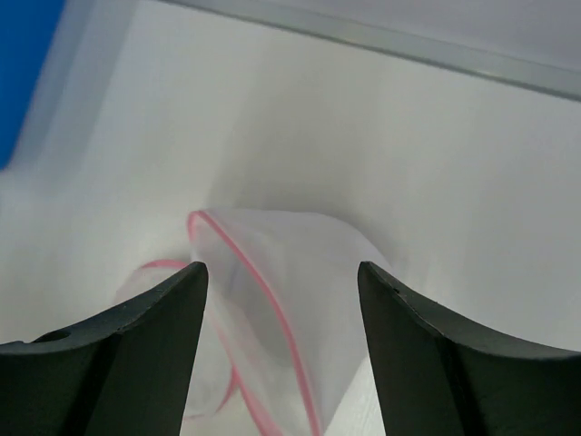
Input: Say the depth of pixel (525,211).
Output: It's 32.6 cm away.
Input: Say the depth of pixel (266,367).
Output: It's 29.2 cm away.
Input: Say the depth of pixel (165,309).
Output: It's 9.7 cm away.
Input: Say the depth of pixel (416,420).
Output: It's 8.4 cm away.
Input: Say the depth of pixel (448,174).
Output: It's 34.0 cm away.
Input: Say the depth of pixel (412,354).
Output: It's 8.7 cm away.
